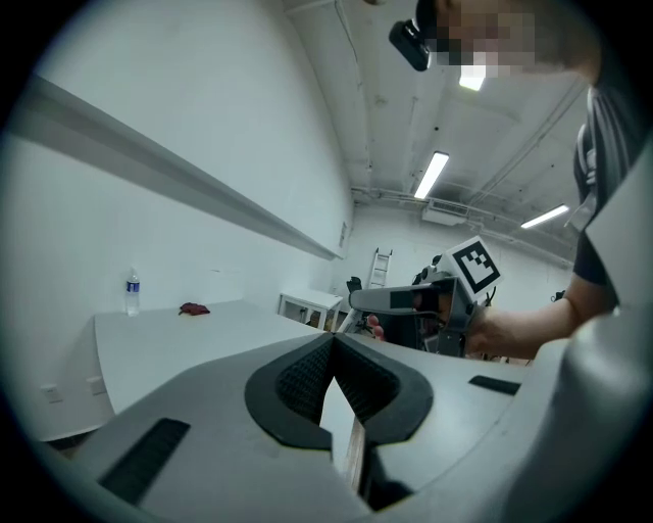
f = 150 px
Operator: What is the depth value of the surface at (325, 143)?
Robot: About 1.61 m.
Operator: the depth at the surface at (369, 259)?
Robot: Roughly 3.83 m.
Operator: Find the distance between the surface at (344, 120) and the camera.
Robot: 1.59 m from the camera.
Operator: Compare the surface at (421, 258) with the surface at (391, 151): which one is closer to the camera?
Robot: Should be the surface at (391, 151).
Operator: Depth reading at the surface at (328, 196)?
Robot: Estimated at 2.03 m.
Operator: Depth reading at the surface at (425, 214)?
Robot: That's 3.18 m.
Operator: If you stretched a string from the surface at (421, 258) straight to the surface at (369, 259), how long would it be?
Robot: 1.33 m
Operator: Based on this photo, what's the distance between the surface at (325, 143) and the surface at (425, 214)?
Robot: Roughly 2.83 m.
